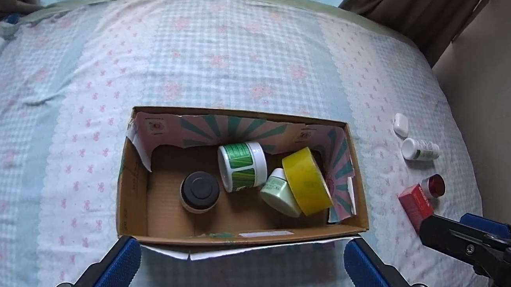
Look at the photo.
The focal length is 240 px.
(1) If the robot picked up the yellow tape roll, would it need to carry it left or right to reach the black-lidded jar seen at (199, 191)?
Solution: Left.
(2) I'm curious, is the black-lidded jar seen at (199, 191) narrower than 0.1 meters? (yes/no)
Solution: Yes.
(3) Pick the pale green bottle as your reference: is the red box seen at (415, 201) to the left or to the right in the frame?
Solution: Right.
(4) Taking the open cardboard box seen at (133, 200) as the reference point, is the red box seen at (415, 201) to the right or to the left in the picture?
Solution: Right.
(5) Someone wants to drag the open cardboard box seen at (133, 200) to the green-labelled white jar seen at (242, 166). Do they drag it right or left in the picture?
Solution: Right.
